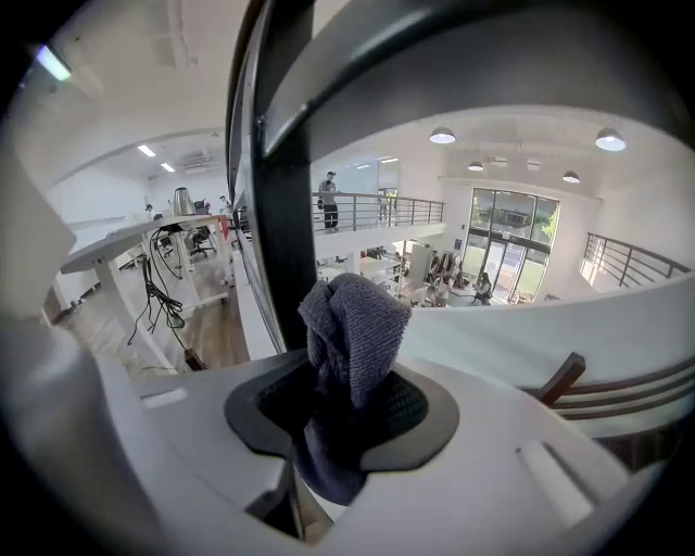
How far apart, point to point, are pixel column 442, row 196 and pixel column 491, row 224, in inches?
Roughly 92.6 inches in a straight line.

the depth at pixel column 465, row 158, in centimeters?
Somewhere near 459.3 centimeters.

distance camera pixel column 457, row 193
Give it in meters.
It's roughly 5.580 meters from the lens.

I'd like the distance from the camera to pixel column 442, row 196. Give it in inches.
About 242.4 inches.

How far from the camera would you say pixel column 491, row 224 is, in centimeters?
Somewhere near 502.0 centimeters.

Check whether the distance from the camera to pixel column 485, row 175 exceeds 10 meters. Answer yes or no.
No.

